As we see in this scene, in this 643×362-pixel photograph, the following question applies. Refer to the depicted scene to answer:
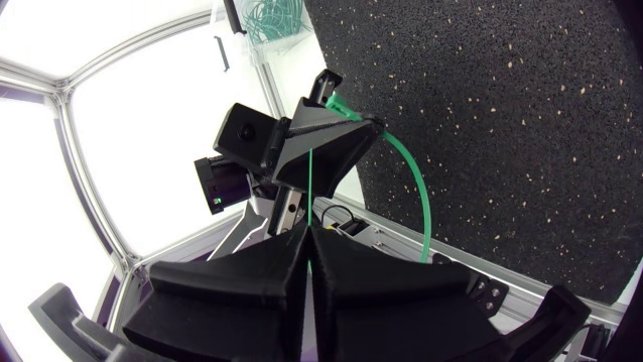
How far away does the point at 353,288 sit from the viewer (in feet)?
0.13

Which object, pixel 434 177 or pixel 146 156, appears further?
pixel 146 156

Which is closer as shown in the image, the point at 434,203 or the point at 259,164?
the point at 259,164

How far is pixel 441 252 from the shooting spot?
34.6cm

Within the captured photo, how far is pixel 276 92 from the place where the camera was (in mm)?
727

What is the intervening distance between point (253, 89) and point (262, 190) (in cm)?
59.2

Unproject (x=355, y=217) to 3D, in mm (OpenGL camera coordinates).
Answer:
(84, -91, -564)

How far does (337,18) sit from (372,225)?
1.420ft

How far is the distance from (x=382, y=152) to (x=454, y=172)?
150 millimetres

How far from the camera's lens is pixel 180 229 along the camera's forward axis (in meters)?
0.69

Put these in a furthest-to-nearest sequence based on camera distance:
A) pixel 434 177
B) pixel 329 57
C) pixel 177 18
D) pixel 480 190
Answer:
pixel 177 18, pixel 329 57, pixel 434 177, pixel 480 190

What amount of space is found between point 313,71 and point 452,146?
1.186 ft

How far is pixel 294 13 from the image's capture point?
0.38 m

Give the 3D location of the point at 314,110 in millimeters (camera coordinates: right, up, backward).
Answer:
(-4, 48, -152)

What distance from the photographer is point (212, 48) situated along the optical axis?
62.1 centimetres

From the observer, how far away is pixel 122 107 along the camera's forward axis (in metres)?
0.51

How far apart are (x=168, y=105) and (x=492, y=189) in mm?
843

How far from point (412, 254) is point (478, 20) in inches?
16.34

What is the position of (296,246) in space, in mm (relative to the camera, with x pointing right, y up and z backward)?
(-8, -23, -76)

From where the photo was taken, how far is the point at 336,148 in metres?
0.15

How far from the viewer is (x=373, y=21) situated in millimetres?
274

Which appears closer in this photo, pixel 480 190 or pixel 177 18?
pixel 480 190

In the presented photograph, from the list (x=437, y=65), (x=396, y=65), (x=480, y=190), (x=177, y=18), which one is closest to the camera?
(x=437, y=65)
